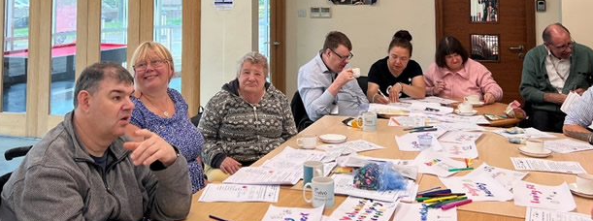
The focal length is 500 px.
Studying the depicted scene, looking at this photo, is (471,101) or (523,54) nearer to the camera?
(471,101)

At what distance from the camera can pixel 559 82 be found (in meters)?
3.93

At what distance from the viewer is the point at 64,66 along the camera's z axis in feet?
18.2

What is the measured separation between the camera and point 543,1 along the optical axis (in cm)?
581

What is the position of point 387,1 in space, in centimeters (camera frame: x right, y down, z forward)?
(113, -135, 625)

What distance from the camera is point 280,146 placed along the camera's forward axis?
239cm

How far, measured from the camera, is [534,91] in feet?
12.8

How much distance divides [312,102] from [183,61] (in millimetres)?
2079

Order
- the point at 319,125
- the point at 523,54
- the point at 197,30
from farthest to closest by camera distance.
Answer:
1. the point at 523,54
2. the point at 197,30
3. the point at 319,125

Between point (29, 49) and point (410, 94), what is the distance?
4225 mm

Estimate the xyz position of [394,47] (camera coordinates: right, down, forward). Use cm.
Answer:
(78, -50, 400)

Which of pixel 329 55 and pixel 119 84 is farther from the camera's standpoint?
pixel 329 55

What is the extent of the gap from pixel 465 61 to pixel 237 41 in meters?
2.10

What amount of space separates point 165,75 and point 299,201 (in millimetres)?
1020

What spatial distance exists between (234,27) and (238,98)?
2.37m

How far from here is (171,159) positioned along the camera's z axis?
1.41 m

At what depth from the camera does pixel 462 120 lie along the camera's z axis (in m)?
3.09

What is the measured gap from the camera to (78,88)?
1324 mm

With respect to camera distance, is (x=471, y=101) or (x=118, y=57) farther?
(x=118, y=57)

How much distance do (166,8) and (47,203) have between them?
4295mm

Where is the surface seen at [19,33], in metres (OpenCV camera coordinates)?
(-3.13, -0.87, 5.59)

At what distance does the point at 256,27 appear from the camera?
16.0 ft

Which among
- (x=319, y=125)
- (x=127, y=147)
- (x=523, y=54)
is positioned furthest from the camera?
(x=523, y=54)
